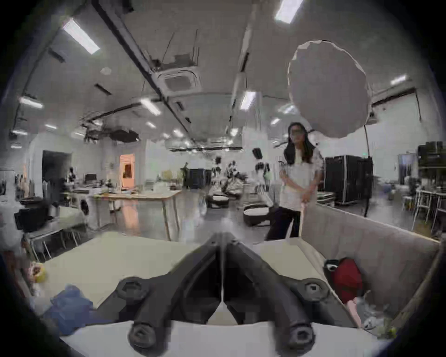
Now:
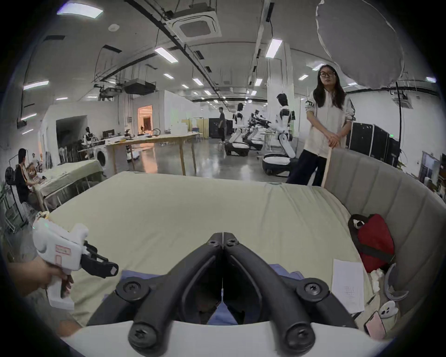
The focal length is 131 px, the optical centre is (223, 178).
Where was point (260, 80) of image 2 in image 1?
[235, 130]
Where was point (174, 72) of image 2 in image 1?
[156, 121]
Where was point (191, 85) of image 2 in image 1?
[172, 135]
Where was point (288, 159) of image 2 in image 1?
[267, 209]
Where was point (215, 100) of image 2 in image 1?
[194, 150]
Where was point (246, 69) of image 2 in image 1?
[223, 119]
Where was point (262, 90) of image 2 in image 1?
[237, 139]
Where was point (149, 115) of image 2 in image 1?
[131, 162]
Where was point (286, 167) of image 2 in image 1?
[266, 217]
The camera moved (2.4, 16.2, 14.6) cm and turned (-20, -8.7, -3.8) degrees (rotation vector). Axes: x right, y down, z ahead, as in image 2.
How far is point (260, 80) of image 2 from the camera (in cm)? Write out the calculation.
Match in image 1: (235, 130)
Lens distortion: too large to triangulate
Depth: about 521.5 cm
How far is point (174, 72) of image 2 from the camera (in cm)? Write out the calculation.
Match in image 1: (156, 121)
Lens distortion: too large to triangulate
Depth: about 525.4 cm
